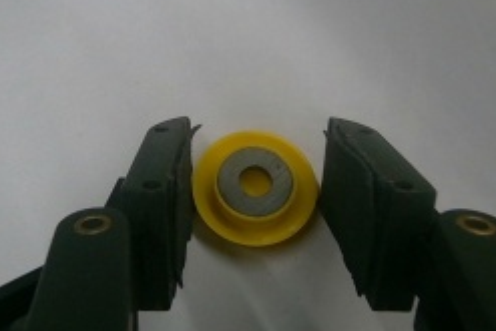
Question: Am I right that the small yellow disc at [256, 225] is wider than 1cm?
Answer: Yes

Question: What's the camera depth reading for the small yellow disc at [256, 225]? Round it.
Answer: The distance between the camera and the small yellow disc at [256, 225] comes out to 9cm.

